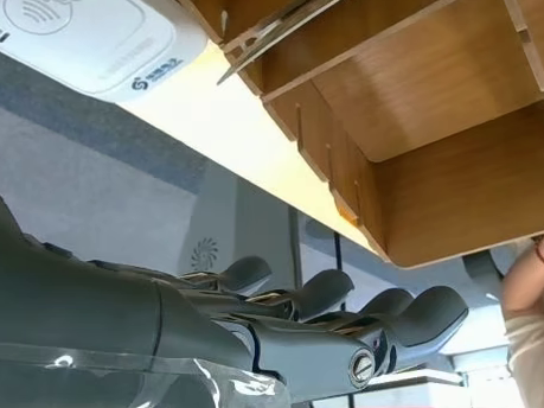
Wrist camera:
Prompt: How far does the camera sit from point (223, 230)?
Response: 123.7 centimeters

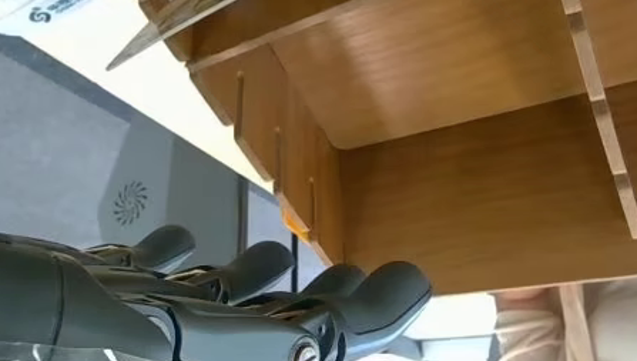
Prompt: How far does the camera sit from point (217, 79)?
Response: 18.4 centimeters

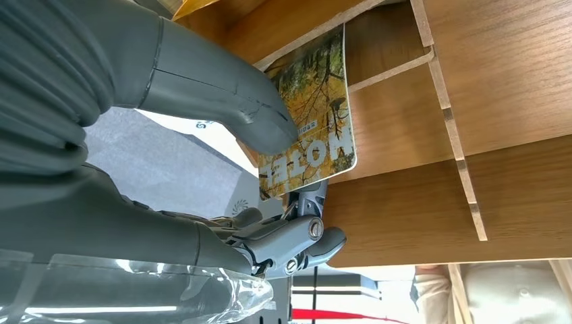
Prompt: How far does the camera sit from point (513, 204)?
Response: 17.5 centimeters

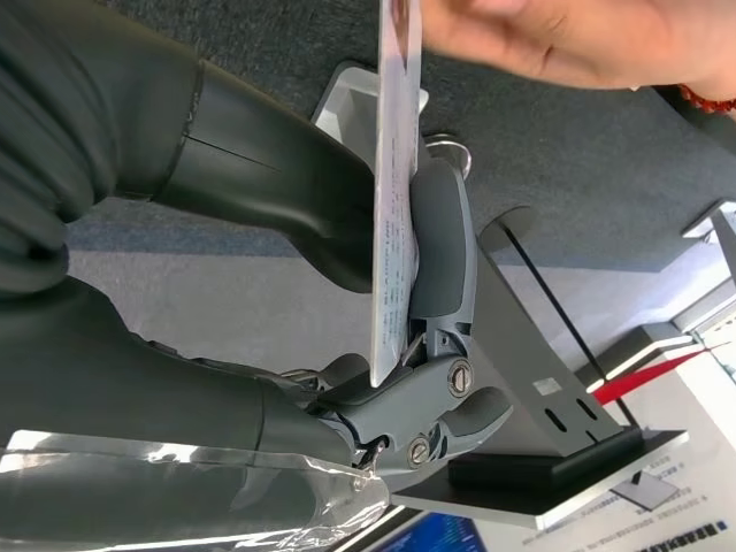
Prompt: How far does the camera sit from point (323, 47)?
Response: 115.8 centimeters

